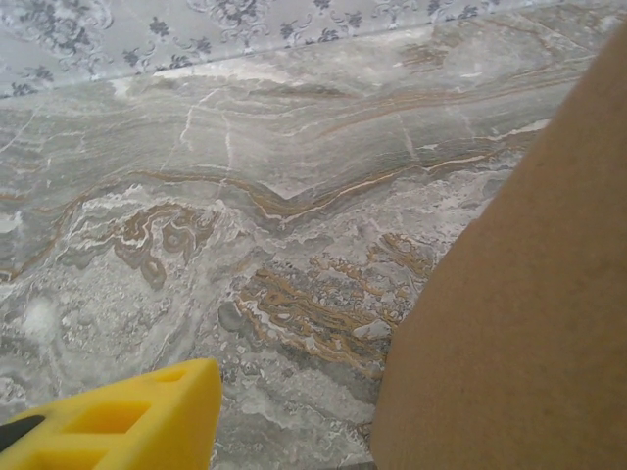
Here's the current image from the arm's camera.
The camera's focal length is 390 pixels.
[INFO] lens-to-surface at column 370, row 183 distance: 21.4 cm
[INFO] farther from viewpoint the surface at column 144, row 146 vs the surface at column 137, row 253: the surface at column 144, row 146
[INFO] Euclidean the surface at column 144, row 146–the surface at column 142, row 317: 10.9 cm
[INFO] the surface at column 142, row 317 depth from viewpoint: 18.2 cm
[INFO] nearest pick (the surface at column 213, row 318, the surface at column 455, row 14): the surface at column 213, row 318
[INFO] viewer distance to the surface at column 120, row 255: 19.8 cm
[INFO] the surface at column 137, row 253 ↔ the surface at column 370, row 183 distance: 12.9 cm
